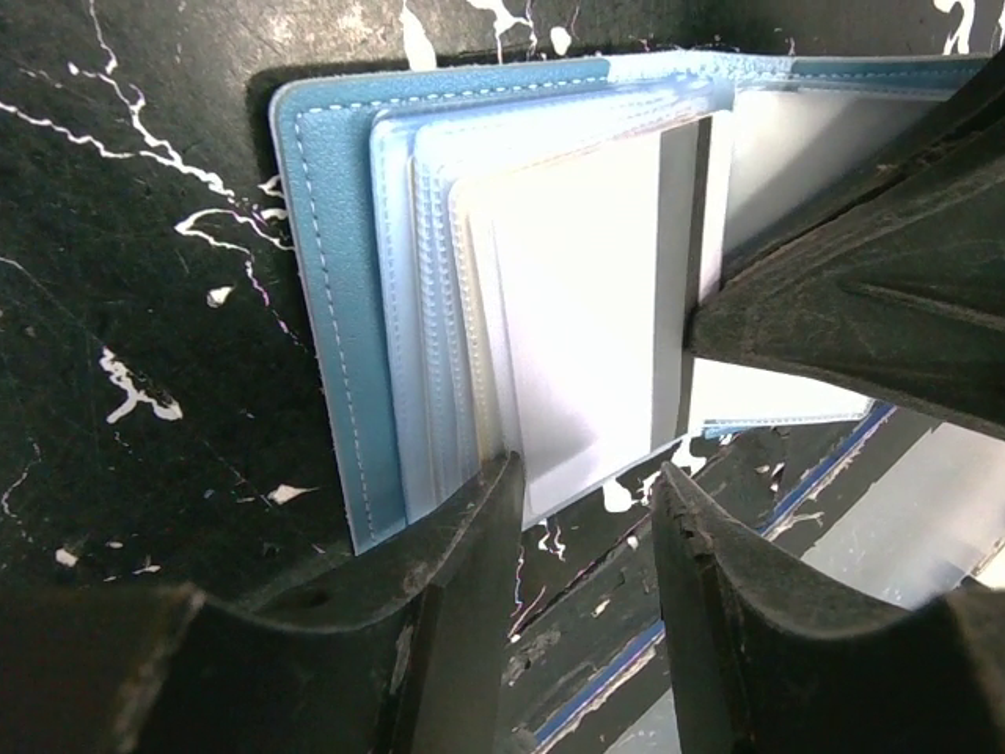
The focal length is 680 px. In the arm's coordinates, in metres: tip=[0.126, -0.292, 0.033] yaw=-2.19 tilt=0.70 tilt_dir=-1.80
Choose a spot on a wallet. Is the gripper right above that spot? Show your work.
Wallet: at (526, 200)
Where the gripper would land: (550, 438)
Error right in the picture ≈ -0.001 m
Error up in the picture ≈ 0.056 m
Picture right, in the arm's axes = (cos(yaw), sin(yaw)) = (cos(-2.19), sin(-2.19)) = (-0.580, -0.814)
Picture up, in the arm's axes = (-sin(yaw), cos(yaw)) = (0.814, -0.580)
Move = error right × picture right + error up × picture up = -0.001 × (-0.580, -0.814) + 0.056 × (0.814, -0.580) = (0.046, -0.032) m
Target = tip + move = (0.126, -0.292) + (0.046, -0.032) = (0.172, -0.324) m
Distance to move = √(0.046² + (-0.032)²) = 0.056 m
Lined up (within 0.02 m)? 0.056 ≥ 0.02, so no
